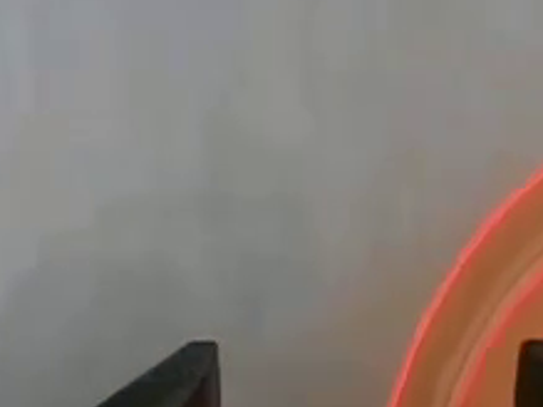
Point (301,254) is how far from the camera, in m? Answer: Roughly 0.15 m
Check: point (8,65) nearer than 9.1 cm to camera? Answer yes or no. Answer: No
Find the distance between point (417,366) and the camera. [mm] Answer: Roughly 147 mm
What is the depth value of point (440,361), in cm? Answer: Roughly 15 cm
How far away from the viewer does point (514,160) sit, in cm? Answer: Roughly 16 cm
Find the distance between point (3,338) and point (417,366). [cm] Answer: Roughly 7 cm
